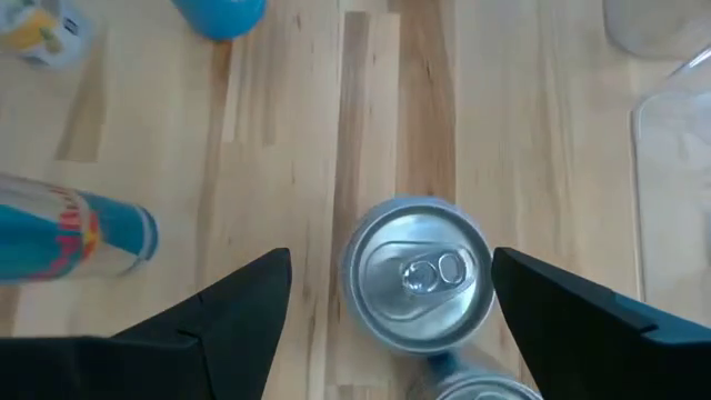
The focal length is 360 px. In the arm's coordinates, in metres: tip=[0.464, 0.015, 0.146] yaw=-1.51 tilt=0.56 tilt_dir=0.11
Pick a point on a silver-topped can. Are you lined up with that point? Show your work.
Silver-topped can: pixel (419, 275)
Where the gripper would land: (392, 265)
Gap right in the picture ≈ 0.010 m
Gap up in the picture ≈ -0.004 m
Picture right, in the arm's axes = (cos(yaw), sin(yaw)) = (cos(-1.51), sin(-1.51)) = (0.061, -0.998)
Picture up, in the arm's axes = (-sin(yaw), cos(yaw)) = (0.998, 0.061)
Move = gap right × picture right + gap up × picture up = 0.010 × (0.061, -0.998) + (-0.004) × (0.998, 0.061) = (-0.003, -0.010) m
Target = tip + move = (0.464, 0.015) + (-0.003, -0.010) = (0.461, 0.005) m
Length of the move = √((-0.003)² + (-0.010)²) = 0.010 m
Lined up (within 0.02 m)? 0.010 < 0.02, so yes
